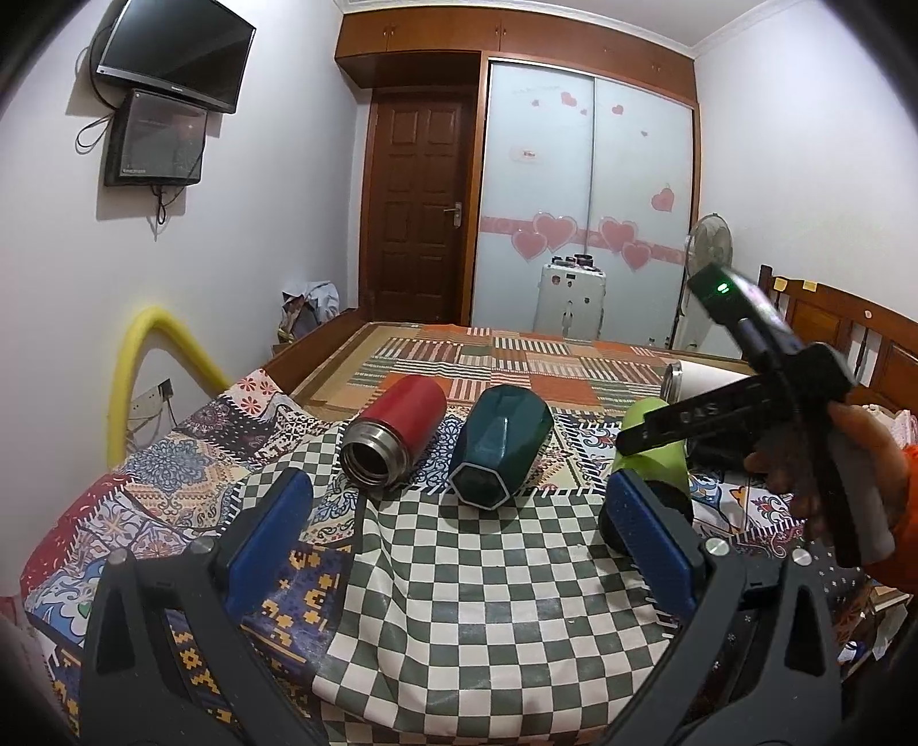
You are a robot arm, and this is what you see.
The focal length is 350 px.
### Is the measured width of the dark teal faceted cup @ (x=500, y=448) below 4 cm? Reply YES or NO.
NO.

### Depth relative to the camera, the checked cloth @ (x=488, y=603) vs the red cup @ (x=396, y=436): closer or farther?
closer

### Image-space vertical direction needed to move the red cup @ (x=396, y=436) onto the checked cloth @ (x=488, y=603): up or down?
down

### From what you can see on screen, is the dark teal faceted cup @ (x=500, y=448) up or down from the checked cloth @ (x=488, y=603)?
up

